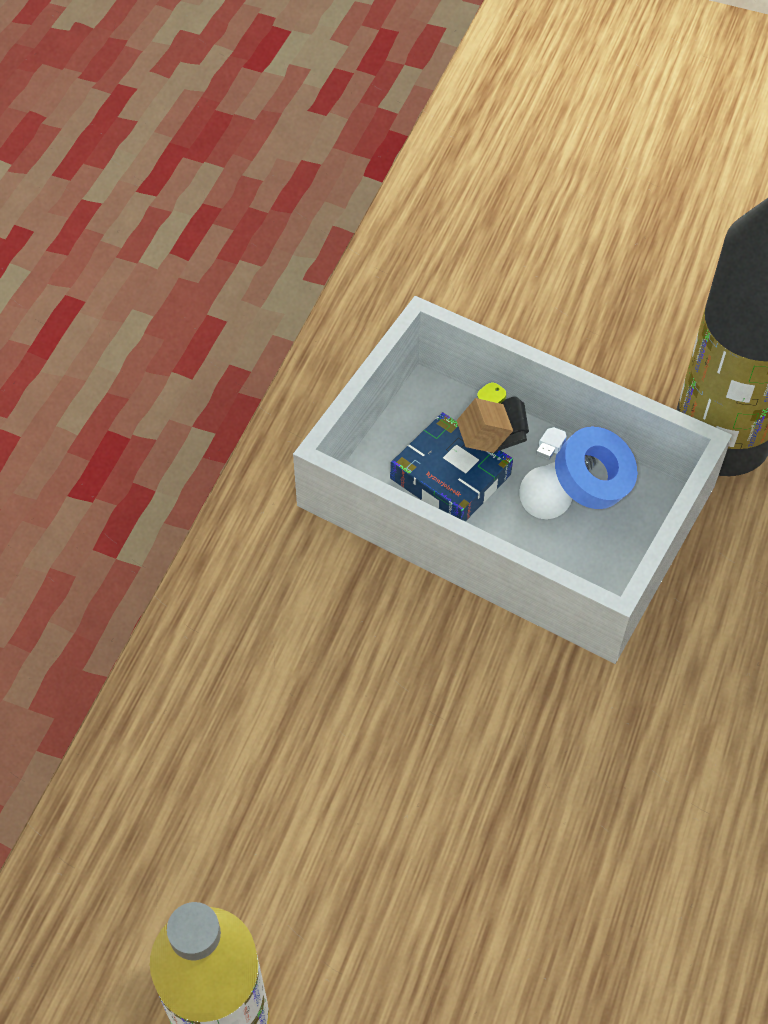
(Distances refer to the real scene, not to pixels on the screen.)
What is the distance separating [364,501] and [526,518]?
0.487 feet

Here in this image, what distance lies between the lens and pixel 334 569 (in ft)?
3.945

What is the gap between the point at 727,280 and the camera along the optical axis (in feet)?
3.585

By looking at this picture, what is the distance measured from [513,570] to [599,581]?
101 mm

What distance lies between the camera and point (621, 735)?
1120 millimetres

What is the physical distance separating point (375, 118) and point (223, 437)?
32.70 inches

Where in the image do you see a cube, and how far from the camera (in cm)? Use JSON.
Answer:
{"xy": [484, 425], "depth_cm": 118.5}

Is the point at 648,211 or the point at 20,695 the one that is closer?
the point at 648,211

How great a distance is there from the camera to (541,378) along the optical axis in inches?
48.96

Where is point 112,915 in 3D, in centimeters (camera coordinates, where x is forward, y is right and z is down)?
(103.9, -19.5, 29.0)

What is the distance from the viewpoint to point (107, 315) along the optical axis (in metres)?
2.581

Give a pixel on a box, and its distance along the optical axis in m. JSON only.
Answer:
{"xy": [449, 469], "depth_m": 1.225}

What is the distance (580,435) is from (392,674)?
253 millimetres

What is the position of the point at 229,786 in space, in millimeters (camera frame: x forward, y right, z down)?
(1095, -117, 208)

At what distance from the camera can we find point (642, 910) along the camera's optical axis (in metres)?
1.043

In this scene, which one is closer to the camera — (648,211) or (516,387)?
(516,387)

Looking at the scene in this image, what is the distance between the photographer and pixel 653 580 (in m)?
1.134

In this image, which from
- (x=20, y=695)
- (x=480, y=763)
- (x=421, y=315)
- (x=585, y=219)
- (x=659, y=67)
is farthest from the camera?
(x=20, y=695)

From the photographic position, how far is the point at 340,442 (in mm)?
1226
